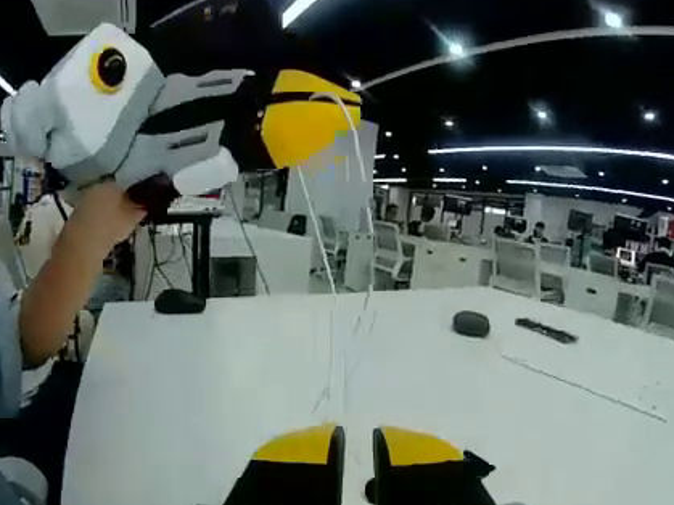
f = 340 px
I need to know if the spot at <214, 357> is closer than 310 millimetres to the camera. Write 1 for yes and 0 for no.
0
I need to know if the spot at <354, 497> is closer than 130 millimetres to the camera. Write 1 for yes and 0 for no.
0
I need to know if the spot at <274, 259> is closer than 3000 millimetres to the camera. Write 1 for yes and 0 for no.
1
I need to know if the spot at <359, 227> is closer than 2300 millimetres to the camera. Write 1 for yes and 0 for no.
0
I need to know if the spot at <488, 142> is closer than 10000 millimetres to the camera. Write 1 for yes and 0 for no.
1
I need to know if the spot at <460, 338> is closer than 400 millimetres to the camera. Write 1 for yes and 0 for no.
0
